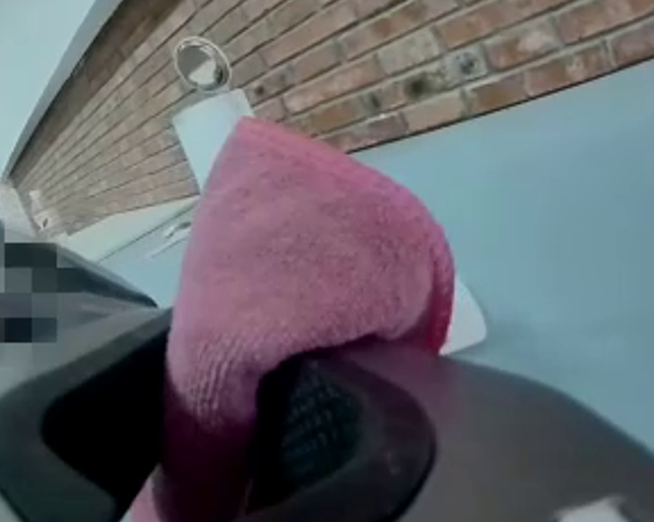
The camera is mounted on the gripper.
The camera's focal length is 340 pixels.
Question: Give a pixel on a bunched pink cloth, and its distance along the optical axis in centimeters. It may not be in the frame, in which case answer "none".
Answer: x=298, y=250, 9.2 cm

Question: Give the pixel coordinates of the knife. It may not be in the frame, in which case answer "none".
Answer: none

